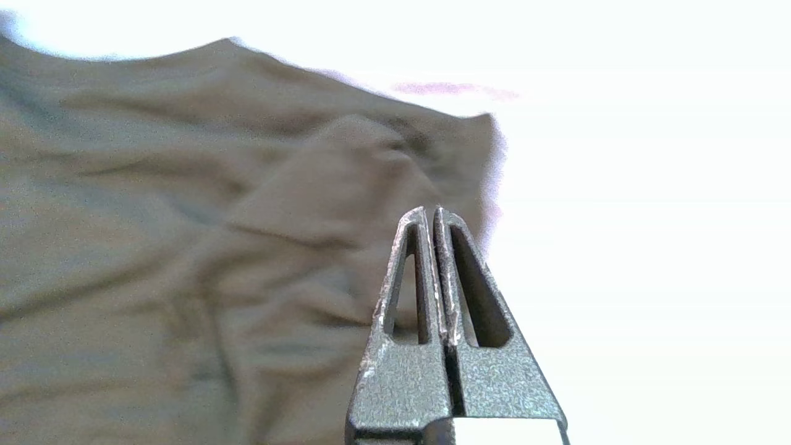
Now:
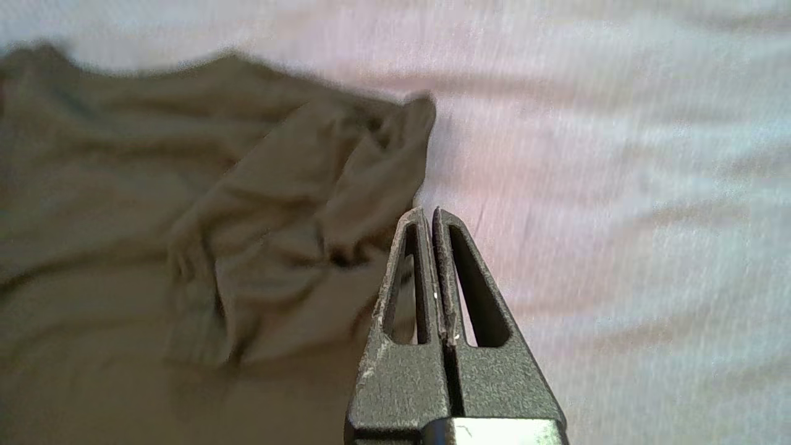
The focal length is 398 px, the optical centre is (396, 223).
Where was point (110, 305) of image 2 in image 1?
[90, 365]
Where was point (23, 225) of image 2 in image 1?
out of view
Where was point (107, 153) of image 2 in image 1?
[71, 167]
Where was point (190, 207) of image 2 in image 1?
[185, 245]
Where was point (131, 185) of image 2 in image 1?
[107, 211]
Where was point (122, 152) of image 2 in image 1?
[91, 168]
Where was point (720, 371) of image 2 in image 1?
out of view
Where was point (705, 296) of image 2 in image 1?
out of view
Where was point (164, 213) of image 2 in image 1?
[153, 252]
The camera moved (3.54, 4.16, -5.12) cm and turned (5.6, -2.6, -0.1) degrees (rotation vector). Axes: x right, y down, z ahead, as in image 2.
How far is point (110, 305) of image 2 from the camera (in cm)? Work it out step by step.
Same point in image 1: (90, 365)
Lens distortion: small
Corrected for the turn = (90, 365) rotated by (-5.6, 2.6, 0.1) degrees = (106, 404)
Disparity in y = 404 − 305 = 99 px
Pixels from centre = 404 − 223 = 181 px
Depth = (focal length × move down − pixels from centre × move ahead) / disparity = (398 × 4.16 − 181 × (-5.12)) / 99 = (1655.68 − (-926.72)) / 99 = 2582.4 / 99 = 26.1 cm
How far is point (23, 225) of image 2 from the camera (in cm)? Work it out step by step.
Same point in image 1: out of view, so can't triangulate
Depth by eye ≈ 29.1 cm
